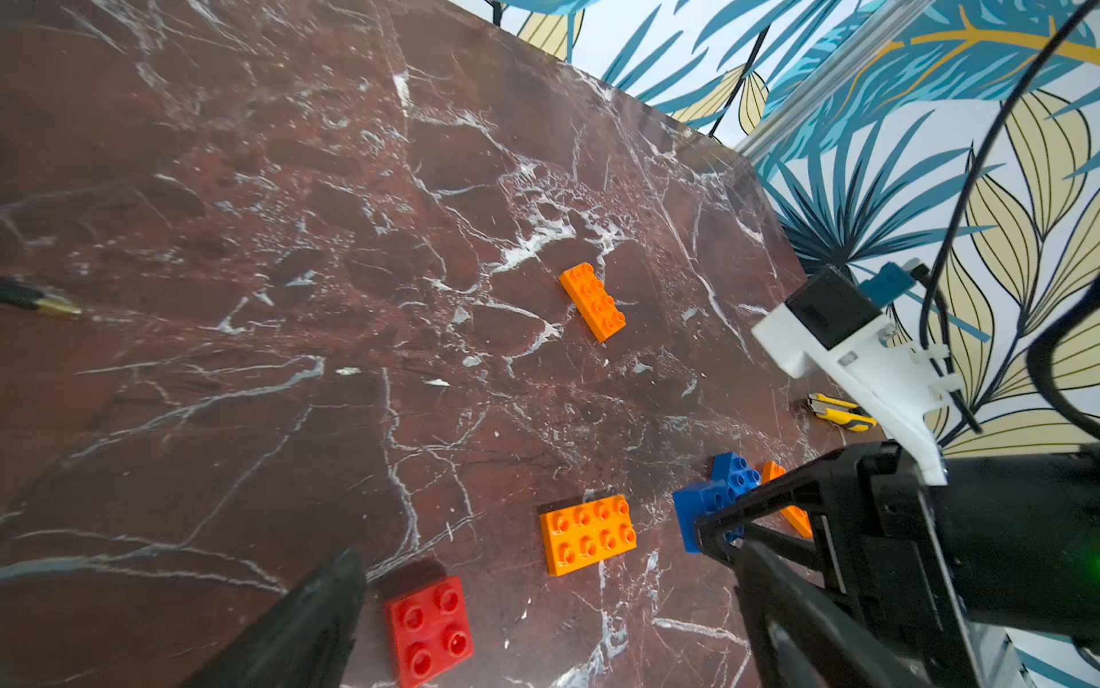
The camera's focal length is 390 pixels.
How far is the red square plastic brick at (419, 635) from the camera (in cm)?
16.5
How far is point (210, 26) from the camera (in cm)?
25.5
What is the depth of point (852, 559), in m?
0.15
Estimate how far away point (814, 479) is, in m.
0.16
